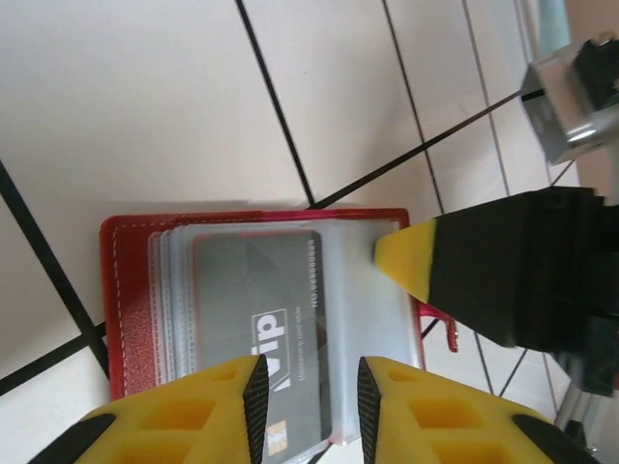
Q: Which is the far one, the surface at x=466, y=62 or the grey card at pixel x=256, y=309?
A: The surface at x=466, y=62, I'd say.
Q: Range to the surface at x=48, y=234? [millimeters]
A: Its depth is about 108mm.
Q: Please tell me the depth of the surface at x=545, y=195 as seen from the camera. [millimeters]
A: 139mm, roughly.
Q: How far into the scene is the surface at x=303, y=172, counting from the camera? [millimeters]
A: The depth is 170mm.
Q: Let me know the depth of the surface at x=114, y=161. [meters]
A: Maybe 0.120m.
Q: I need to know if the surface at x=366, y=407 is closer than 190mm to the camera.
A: yes
